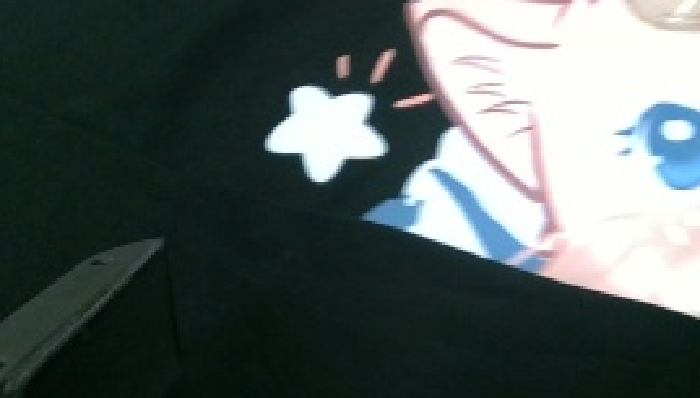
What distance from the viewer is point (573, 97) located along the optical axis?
0.440ft

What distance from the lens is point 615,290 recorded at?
0.365 ft

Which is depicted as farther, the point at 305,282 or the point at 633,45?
the point at 633,45

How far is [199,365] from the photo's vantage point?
0.308ft

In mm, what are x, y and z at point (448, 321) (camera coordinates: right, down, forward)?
(17, 21, 95)

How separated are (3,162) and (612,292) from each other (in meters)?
0.128

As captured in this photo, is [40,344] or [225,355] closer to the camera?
[40,344]

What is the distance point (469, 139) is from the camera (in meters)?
0.131

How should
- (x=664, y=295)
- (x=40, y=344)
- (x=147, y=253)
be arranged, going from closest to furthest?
(x=40, y=344)
(x=147, y=253)
(x=664, y=295)

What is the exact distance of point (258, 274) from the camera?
0.101 meters

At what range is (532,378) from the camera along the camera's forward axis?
9.0cm

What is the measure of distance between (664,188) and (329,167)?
0.075m

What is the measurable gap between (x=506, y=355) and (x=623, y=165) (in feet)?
0.195

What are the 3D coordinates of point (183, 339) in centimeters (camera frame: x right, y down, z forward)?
(-2.8, 2.4, 9.6)

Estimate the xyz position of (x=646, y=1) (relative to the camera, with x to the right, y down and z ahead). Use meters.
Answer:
(0.078, -0.052, 0.146)

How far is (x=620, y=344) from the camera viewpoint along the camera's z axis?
91 mm

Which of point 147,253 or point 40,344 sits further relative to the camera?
point 147,253

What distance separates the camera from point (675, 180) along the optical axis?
12.2 cm

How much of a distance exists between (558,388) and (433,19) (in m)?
0.098

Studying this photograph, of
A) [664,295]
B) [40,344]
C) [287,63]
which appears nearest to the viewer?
[40,344]

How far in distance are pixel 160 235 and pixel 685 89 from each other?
12.4cm

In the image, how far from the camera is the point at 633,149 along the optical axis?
12.7cm

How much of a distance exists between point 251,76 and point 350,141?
1.07 inches
